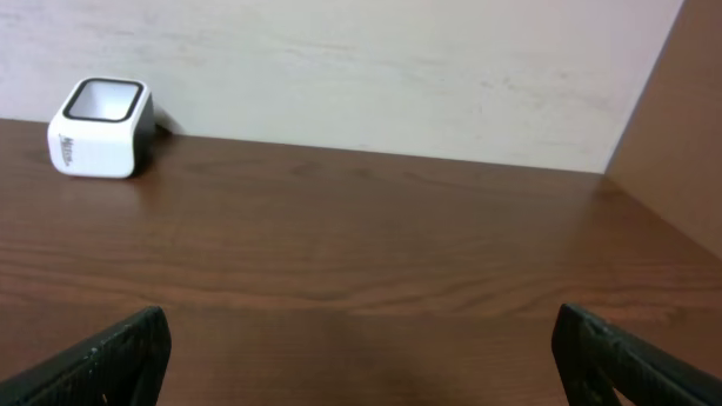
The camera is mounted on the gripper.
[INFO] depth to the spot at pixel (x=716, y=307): 15.3 inches
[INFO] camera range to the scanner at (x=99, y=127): 16.5 inches
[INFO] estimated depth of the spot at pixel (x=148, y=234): 14.5 inches
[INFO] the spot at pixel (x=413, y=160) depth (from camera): 23.9 inches
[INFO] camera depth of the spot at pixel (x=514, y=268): 15.8 inches
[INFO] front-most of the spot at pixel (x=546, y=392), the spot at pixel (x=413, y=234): the spot at pixel (x=546, y=392)
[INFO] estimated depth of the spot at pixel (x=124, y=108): 17.9 inches
